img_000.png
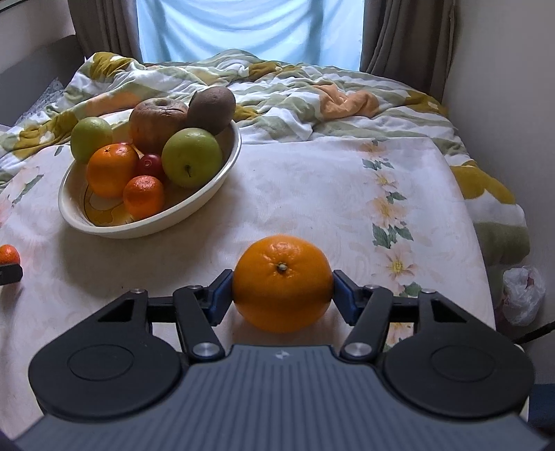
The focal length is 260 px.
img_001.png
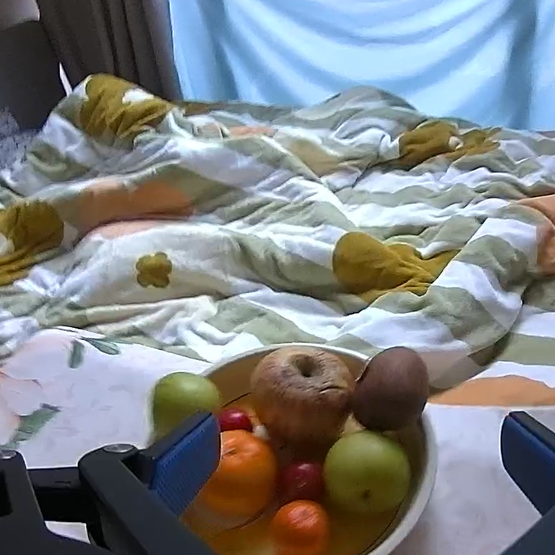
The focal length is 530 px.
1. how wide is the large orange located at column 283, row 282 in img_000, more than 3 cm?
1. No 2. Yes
2
